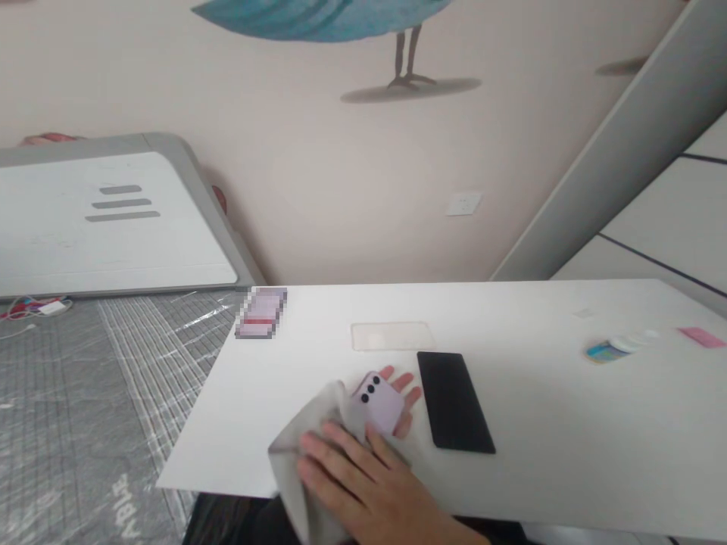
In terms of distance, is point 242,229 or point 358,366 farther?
point 242,229

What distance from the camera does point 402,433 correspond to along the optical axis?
0.29 metres

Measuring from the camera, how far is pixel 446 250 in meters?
0.93

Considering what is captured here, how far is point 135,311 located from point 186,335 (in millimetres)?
277

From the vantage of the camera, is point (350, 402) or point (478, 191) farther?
point (478, 191)

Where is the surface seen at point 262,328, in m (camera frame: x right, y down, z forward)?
(-0.210, 0.152, 0.465)

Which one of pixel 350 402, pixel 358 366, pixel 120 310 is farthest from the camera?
pixel 120 310

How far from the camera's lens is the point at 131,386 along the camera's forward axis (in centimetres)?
50.7

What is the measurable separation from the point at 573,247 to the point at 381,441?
0.91 m

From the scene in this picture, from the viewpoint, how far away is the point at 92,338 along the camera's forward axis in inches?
24.50

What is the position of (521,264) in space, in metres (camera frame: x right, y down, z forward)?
(0.564, -0.037, 0.989)

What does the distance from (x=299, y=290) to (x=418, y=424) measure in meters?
0.38

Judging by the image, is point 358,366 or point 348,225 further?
point 348,225

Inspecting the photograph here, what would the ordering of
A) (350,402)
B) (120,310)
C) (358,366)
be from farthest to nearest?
1. (120,310)
2. (358,366)
3. (350,402)

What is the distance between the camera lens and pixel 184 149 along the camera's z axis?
0.48 m

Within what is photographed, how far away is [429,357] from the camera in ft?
1.37

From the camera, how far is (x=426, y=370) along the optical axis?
0.40m

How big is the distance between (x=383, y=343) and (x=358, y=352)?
52 millimetres

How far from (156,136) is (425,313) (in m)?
0.76

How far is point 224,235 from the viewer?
641mm

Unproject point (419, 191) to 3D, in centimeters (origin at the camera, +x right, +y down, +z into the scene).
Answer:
(16.9, -33.7, 80.0)

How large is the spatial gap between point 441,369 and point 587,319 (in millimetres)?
309

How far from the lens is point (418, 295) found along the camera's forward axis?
566mm
